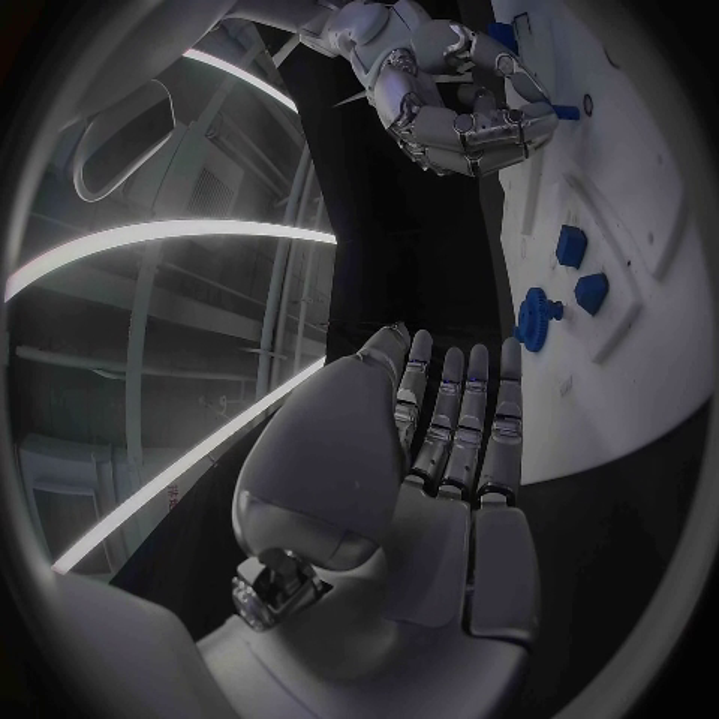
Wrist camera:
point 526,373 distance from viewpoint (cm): 20
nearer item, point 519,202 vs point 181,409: point 519,202
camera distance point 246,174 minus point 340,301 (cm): 33
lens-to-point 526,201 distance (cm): 16
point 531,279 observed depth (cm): 20
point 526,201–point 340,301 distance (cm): 151
